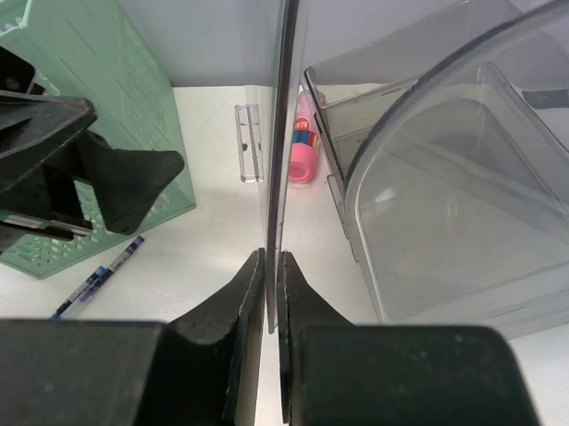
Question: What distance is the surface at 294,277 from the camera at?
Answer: roughly 11.1 cm

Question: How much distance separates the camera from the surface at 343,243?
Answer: roughly 40.6 cm

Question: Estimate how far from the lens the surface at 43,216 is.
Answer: roughly 22.1 cm

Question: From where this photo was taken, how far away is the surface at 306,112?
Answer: roughly 47.6 cm

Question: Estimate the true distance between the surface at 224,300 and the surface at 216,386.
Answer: roughly 3.0 cm

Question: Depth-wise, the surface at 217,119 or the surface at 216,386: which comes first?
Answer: the surface at 216,386

